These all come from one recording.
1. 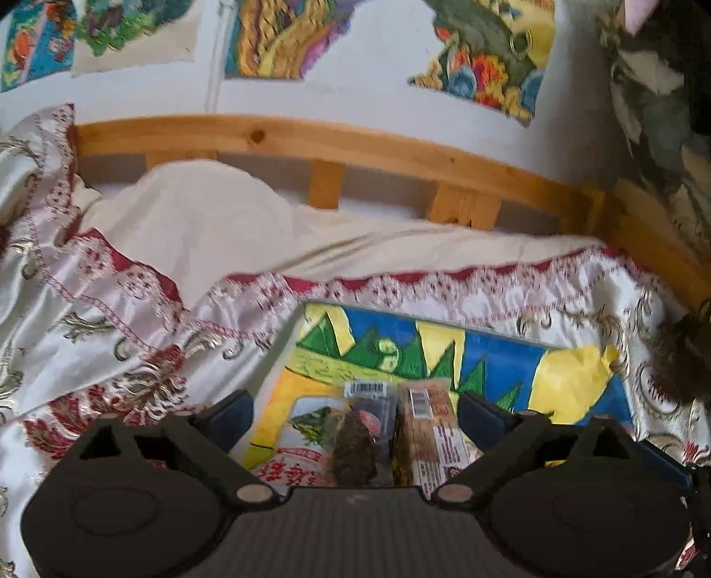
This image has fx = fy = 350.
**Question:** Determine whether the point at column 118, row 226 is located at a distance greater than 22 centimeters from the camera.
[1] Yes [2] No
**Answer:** [1]

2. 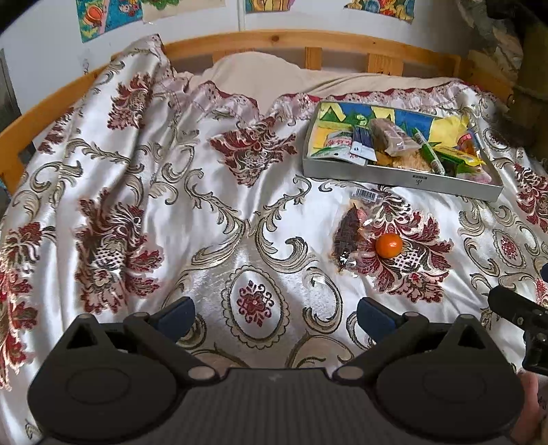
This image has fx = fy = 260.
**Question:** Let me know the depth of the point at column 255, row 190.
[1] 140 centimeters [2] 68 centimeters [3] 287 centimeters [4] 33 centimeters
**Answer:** [4]

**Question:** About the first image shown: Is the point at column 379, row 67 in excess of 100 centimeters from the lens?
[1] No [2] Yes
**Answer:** [1]

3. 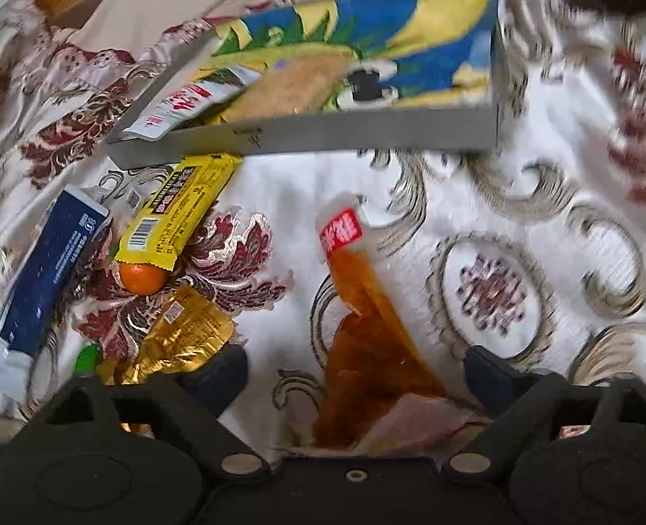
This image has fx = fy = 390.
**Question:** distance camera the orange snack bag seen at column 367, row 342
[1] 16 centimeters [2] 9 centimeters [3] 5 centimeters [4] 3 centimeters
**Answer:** [1]

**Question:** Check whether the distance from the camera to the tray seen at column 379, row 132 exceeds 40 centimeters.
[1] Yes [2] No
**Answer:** [2]

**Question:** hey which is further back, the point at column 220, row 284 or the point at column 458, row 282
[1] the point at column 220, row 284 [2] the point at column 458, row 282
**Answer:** [1]

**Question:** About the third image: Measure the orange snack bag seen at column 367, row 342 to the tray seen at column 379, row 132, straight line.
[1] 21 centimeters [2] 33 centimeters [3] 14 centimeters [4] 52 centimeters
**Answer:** [3]

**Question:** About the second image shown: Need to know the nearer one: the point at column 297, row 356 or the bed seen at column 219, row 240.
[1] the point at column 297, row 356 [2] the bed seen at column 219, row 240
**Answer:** [1]

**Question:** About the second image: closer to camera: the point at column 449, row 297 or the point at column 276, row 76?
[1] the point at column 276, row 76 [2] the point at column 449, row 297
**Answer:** [2]

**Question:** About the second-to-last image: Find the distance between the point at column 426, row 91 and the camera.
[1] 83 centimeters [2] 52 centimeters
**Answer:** [2]

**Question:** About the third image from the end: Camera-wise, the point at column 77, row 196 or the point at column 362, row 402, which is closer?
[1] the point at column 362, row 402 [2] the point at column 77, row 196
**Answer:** [1]

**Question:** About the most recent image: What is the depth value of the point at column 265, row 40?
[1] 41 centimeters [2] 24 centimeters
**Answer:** [1]

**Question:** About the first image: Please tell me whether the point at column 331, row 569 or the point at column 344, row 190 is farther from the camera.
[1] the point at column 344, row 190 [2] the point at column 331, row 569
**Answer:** [1]

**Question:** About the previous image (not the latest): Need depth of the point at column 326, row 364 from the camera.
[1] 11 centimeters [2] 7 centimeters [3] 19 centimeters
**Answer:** [3]

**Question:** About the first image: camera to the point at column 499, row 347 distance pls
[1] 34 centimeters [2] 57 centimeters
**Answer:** [1]

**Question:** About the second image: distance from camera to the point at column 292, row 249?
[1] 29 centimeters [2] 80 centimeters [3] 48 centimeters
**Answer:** [1]

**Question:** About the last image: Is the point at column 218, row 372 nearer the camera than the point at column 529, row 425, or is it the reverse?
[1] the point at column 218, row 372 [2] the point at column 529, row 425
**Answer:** [2]

